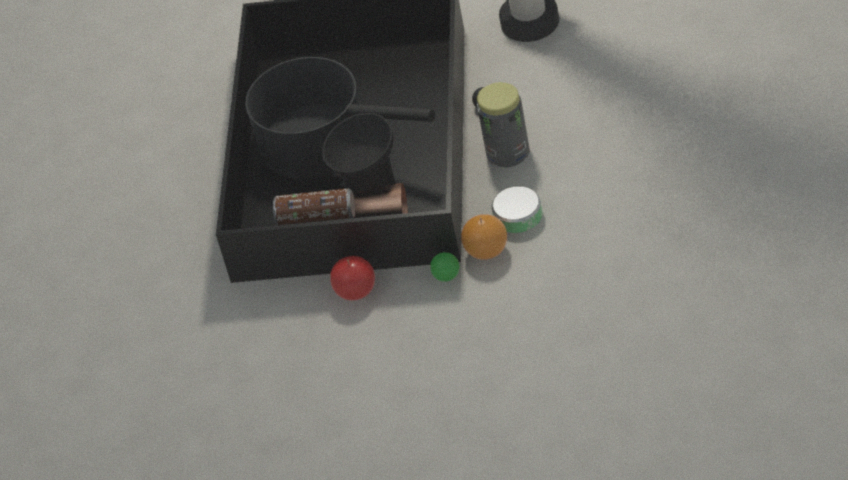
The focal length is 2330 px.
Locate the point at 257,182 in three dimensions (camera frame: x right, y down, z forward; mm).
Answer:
(-298, -103, 4160)

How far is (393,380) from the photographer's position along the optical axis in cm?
378.8

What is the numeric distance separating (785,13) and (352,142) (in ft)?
2.784

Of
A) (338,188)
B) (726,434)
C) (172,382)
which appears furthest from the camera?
(338,188)

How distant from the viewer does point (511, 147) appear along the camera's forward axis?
4.052 meters

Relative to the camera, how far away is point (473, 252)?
3.911 metres

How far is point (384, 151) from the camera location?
3.960 m

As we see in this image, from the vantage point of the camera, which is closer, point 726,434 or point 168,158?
point 726,434

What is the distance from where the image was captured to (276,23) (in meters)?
4.354

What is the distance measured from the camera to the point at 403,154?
4.152 metres

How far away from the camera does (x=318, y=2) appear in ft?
14.157

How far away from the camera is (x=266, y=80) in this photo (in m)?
4.198

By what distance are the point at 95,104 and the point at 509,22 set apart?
2.605 ft

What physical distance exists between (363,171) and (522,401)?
518 mm

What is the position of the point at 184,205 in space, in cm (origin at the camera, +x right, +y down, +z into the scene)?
(-42.7, -6.2, 415.3)

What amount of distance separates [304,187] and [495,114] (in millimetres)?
381

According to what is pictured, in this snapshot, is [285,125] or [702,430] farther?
[285,125]

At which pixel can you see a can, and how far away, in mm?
[518, 209], 3966 mm

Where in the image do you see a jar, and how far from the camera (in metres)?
(503,124), 4.011 metres
